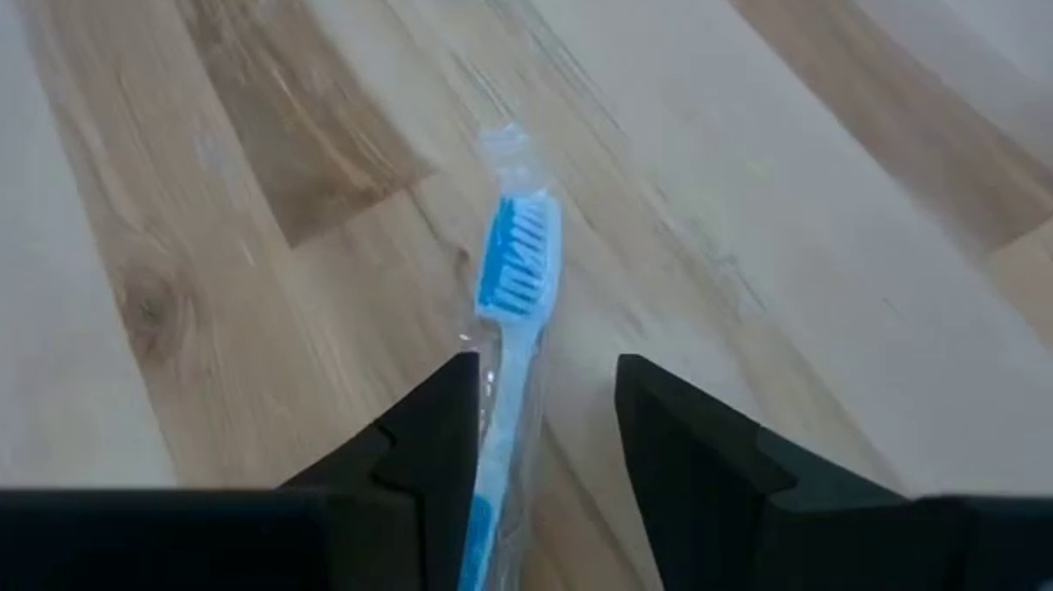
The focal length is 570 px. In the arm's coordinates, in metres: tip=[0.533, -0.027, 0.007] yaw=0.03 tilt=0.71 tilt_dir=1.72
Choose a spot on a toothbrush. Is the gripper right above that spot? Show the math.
Toothbrush: pixel (520, 267)
Going straight down, the gripper lands at: (550, 388)
Offset right in the image ≈ -0.006 m
Offset up in the image ≈ 0.026 m
Image right, in the arm's axes = (cos(yaw), sin(yaw)) = (cos(0.03), sin(0.03)) = (1.000, 0.030)
Image up, in the arm's axes = (-sin(yaw), cos(yaw)) = (-0.030, 1.000)
Move = offset right * image right + offset up * image up = -0.006 * (1.000, 0.030) + 0.026 * (-0.030, 1.000) = (-0.007, 0.026) m
Goal = tip + move = (0.533, -0.027) + (-0.007, 0.026) = (0.526, -0.001) m
Distance to move = sqrt((-0.007)^2 + 0.026^2) = 0.027 m
Lined up (within 0.02 m)? 0.027 >= 0.02, so no
